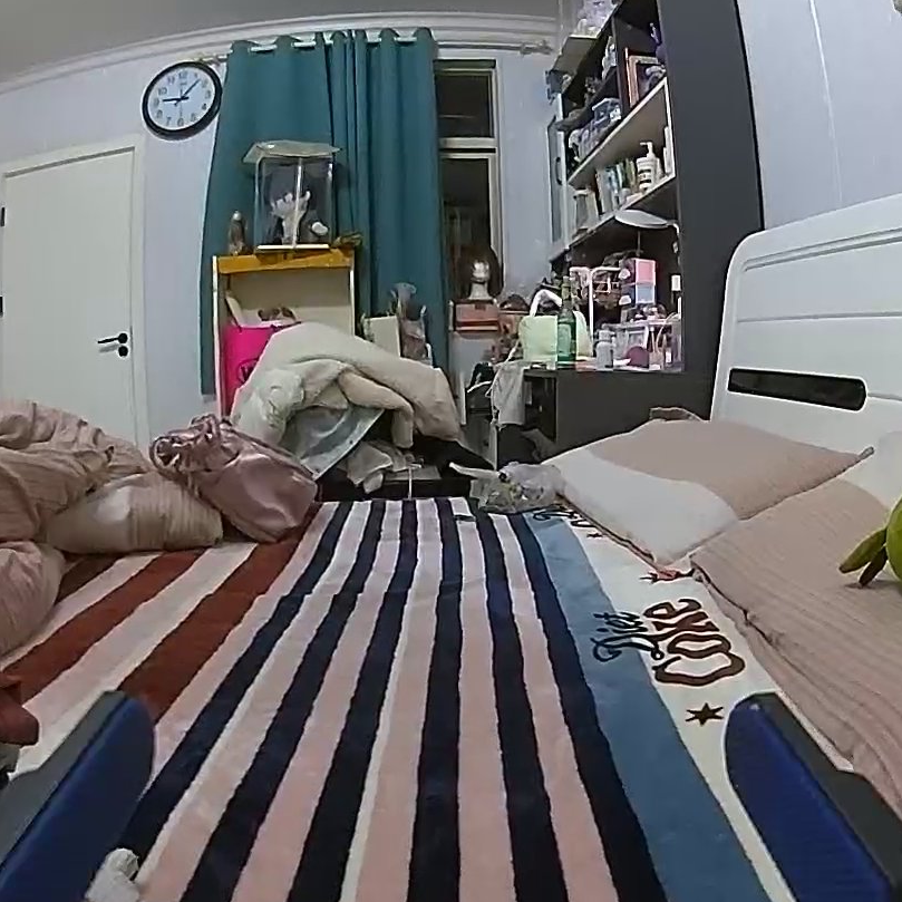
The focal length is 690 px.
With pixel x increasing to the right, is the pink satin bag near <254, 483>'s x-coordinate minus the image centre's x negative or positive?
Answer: negative
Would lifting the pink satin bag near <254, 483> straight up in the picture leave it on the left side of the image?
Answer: yes
